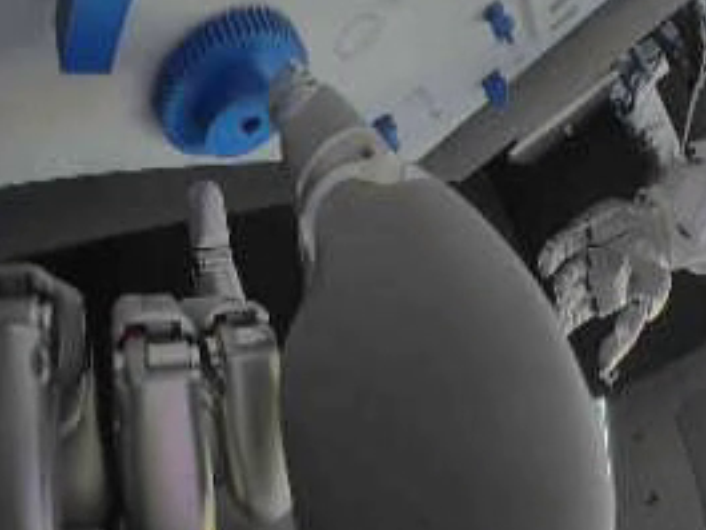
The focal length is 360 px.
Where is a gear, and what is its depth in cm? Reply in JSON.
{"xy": [235, 78], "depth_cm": 11.5}
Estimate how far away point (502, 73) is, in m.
0.282
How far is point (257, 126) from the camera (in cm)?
13.5
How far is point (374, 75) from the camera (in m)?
0.191
